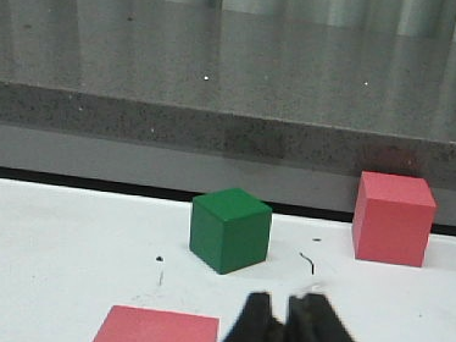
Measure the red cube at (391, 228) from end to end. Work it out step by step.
Physical size ≈ 8.0 cm
Edge pixels: (387, 261), (400, 175)
Apparent size = √((400 − 387)² + (261 − 175)²) = 87 px
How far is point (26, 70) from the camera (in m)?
0.588
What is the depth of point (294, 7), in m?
1.165
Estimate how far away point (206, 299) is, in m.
0.444
